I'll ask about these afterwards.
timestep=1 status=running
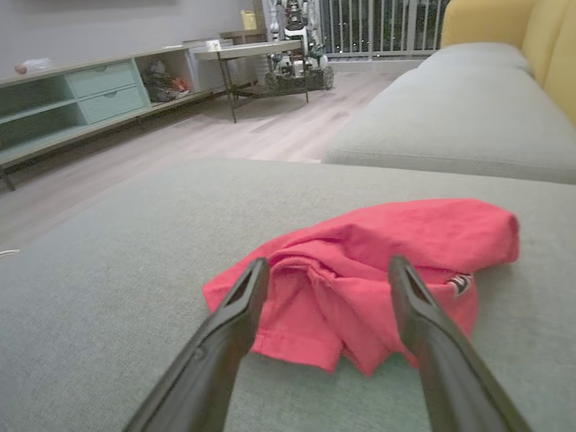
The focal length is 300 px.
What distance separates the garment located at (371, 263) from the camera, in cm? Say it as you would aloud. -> Nineteen centimetres.
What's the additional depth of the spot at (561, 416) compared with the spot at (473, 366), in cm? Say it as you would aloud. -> Eight centimetres.
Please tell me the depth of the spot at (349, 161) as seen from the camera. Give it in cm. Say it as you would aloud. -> Sixty-two centimetres.
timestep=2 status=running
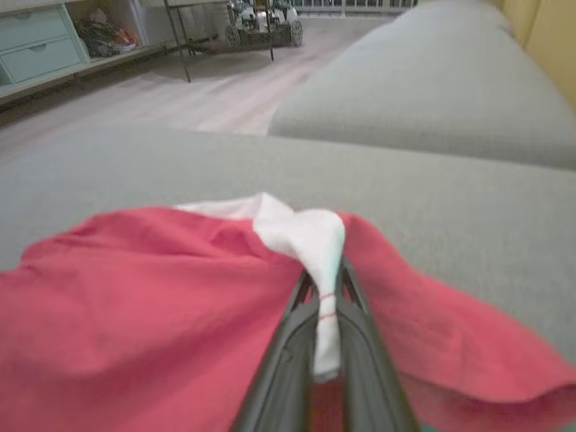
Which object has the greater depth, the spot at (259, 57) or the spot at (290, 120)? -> The spot at (259, 57).
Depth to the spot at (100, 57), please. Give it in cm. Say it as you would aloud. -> One hundred ninety-five centimetres.
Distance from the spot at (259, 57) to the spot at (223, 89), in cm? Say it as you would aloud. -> Seventy centimetres.
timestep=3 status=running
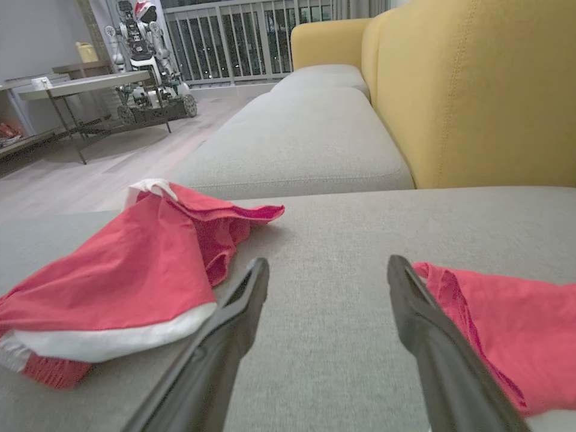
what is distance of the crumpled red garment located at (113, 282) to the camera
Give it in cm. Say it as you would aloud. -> Twenty-four centimetres.
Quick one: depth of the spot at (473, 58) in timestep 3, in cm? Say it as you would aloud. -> Forty-one centimetres.
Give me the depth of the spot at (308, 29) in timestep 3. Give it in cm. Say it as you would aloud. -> Two hundred twenty-five centimetres.
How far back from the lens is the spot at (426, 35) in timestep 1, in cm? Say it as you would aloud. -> Two hundred eighty centimetres.
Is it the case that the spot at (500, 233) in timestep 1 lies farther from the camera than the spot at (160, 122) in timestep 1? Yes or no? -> No.
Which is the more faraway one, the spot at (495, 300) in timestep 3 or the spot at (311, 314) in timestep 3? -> The spot at (311, 314) in timestep 3.
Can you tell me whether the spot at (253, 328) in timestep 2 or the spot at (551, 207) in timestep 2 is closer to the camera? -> The spot at (253, 328) in timestep 2.
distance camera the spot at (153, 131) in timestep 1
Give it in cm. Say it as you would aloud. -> Two hundred twenty-one centimetres.
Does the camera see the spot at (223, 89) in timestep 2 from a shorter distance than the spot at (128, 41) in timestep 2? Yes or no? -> Yes.
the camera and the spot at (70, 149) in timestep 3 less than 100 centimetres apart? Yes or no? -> No.
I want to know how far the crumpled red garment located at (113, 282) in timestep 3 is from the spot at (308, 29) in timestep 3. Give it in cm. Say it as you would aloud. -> Two hundred fifty-one centimetres.
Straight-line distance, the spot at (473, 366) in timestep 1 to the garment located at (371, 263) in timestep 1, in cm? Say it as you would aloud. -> Thirteen centimetres.
